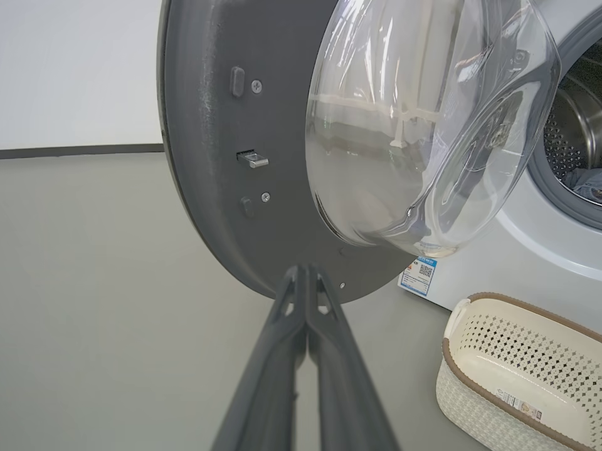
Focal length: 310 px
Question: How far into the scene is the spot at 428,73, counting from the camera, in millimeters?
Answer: 202 millimeters

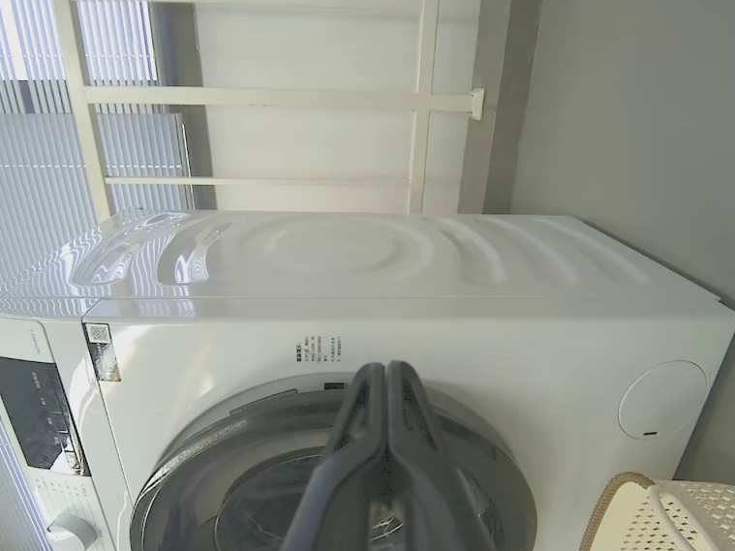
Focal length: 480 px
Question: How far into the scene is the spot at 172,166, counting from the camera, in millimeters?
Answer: 1146 millimeters

